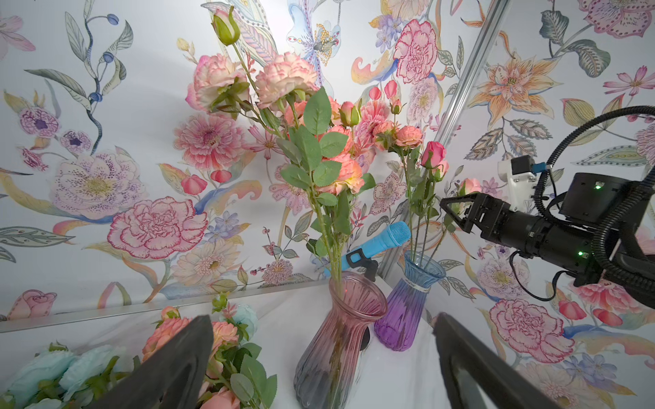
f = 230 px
Q1. If you sort the blue microphone and the pink bud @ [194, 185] by negative x ascending, which is at index 0, the blue microphone or the pink bud?
a) the blue microphone b) the pink bud
A1. a

Q2. Suppose the gripper picks items starting from the bottom of the frame and working up. Which of the blue microphone or the ribbed pink vase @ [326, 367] does it pick first?
a) the blue microphone b) the ribbed pink vase
A2. b

Q3. If the pink bud were stacked directly on top of the ribbed pink vase, which way would the pink bud have to shift sideways in the image: right or left?
a) left b) right
A3. b

Q4. If the robot's leftward approach in the camera view was meant to end in line with the blue microphone, which error did it make, stopped short or overshot?
a) stopped short b) overshot
A4. b

